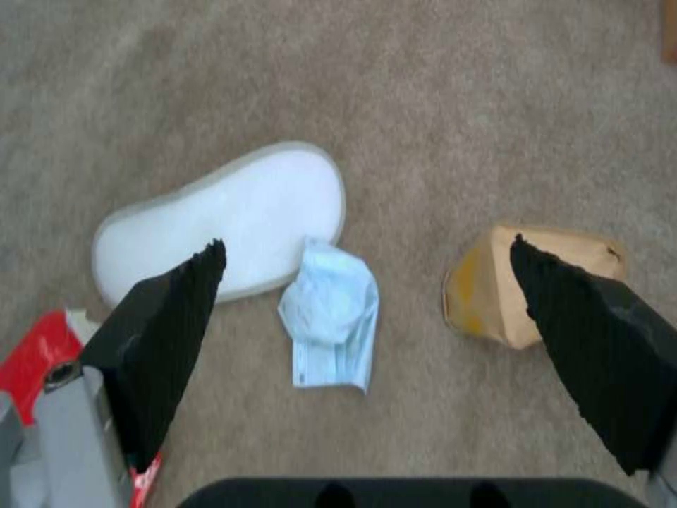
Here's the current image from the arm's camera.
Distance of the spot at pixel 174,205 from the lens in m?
0.347

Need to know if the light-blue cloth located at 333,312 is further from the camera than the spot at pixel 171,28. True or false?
False.

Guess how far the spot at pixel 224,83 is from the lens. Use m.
0.466

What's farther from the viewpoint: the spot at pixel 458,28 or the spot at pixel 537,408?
spot at pixel 458,28

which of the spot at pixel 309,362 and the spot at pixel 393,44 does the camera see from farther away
spot at pixel 393,44

